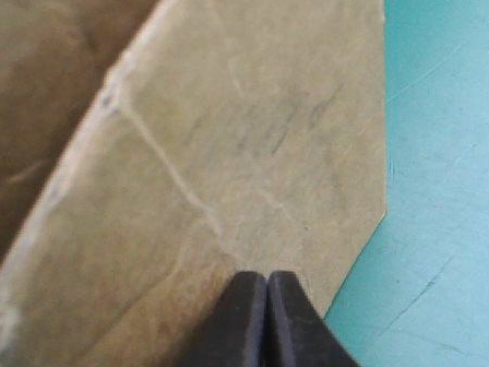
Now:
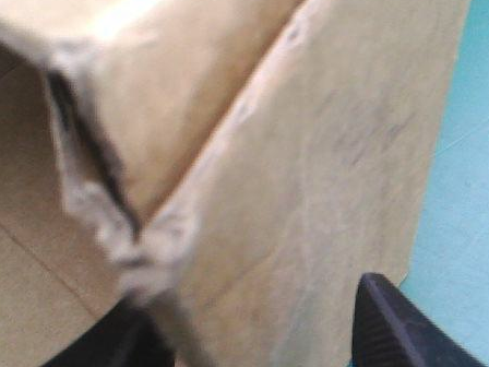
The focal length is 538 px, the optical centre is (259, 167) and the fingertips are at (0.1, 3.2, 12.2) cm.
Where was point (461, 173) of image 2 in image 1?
[437, 100]
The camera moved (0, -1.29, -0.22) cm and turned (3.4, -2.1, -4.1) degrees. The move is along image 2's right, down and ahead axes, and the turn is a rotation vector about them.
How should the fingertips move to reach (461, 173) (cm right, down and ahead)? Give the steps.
In image 1: (437, 100)
Lens distortion: small
With the camera's turn undone = (437, 100) rotated by (-3.4, 2.1, 4.1) degrees = (461, 145)
Parallax in y = 145 - 173 = -28 px
Pixels from centre = 145 - 167 = -22 px
Depth = (focal length * move down - pixels from centre * move ahead) / parallax = (538 * (-1.29) - (-22) * (-0.22)) / (-28) = (-694.02 - 4.84) / (-28) = -698.86 / (-28) = 25.0 cm
Right of the camera = (x - centre x) * depth / focal length = (461 - 259) * 25.0 / 538 = 9.4 cm
Down from the camera = (y - centre y) * depth / focal length = (173 - 167) * 25.0 / 538 = 0.3 cm
Offset = (right, down, depth) - fingertips = (9.4, 0.3, 25.0) - (0.1, 3.2, 12.2) = (9.3, -2.9, 12.8) cm
If I closed now, would that point be between the fingertips? no
